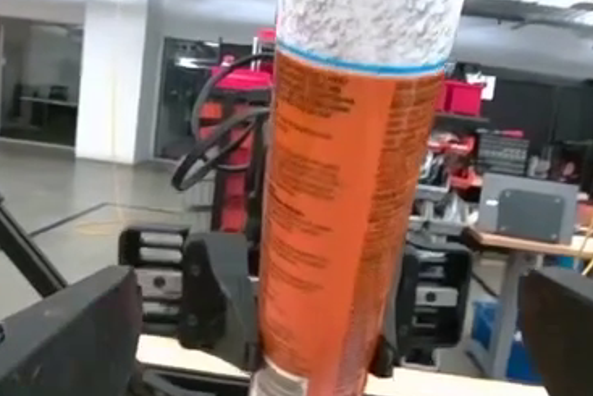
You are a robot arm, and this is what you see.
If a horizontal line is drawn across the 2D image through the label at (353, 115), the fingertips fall below it.
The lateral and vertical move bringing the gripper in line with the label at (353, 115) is 0.009 m to the right and 0.026 m up.
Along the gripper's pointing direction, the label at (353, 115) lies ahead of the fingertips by 0.039 m.
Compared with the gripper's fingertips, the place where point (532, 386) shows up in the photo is lower.
